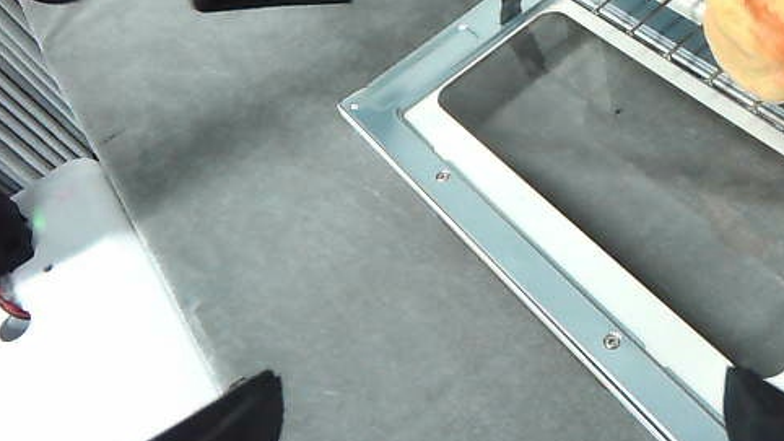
[INFO] the white base plate near (83,366) distance (gripper tips): 35.5 centimeters
